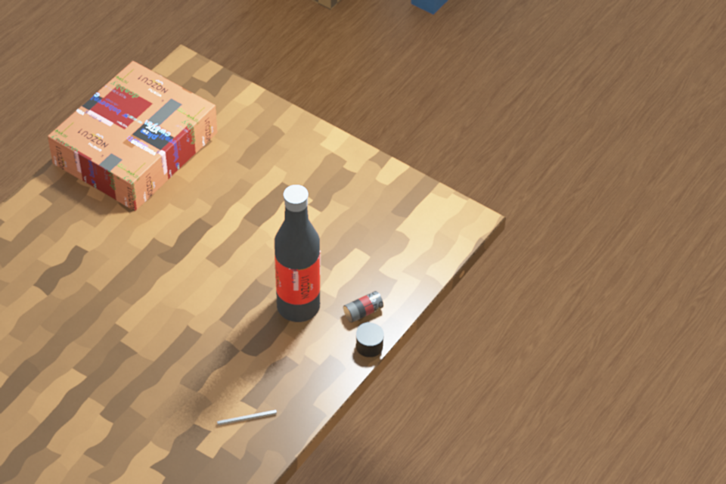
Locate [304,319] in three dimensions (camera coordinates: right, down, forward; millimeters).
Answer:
(-80, 105, 2251)

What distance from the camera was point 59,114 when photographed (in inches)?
146.14

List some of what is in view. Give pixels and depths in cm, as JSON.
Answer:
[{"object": "cap", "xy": [369, 339], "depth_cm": 220.2}]

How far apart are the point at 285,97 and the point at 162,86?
1.316 m

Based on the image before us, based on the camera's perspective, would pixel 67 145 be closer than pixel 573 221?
Yes

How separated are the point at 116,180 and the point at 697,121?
1.777 meters

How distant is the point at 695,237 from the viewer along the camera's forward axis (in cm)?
351.4

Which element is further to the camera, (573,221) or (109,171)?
(573,221)

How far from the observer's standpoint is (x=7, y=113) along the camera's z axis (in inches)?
146.10

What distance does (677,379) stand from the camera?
10.768 feet

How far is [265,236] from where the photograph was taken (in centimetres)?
234.8

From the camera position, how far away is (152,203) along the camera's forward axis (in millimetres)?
2383

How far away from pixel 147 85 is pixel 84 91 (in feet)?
4.436

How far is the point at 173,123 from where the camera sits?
2401mm

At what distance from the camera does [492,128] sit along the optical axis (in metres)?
3.704

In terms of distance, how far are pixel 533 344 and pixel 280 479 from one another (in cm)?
131.1

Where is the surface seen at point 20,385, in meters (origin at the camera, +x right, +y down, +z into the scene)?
(-0.450, 0.188, 2.181)

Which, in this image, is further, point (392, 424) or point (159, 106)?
point (392, 424)
